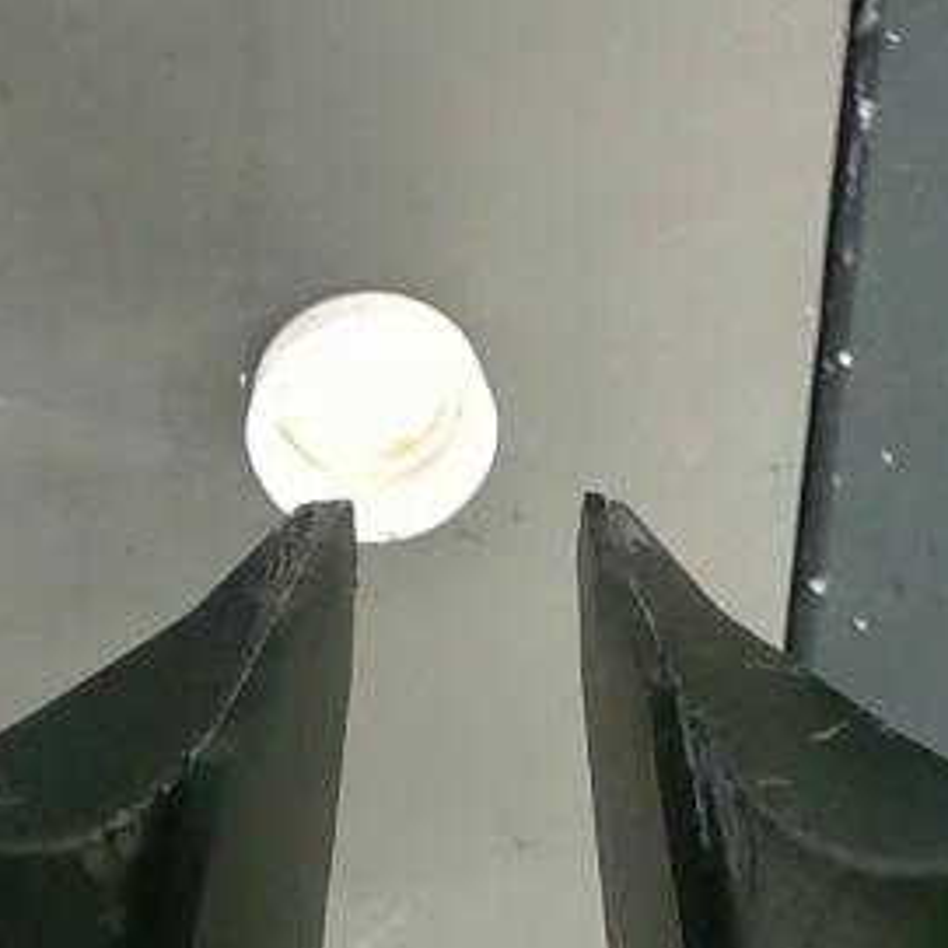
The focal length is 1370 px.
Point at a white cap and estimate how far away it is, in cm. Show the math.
Location: (369, 404)
Endpoints: (261, 368), (491, 462)
Size in pixels = sqrt((491 - 261)^2 + (462 - 368)^2) = 248 px
True size ≈ 3.2 cm
Distance = focal length * true size / size in pixels = 1370 * 3.2 / 248 = 17.7 cm
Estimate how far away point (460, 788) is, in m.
0.211
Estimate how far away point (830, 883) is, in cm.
6.0
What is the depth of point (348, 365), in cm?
17.0
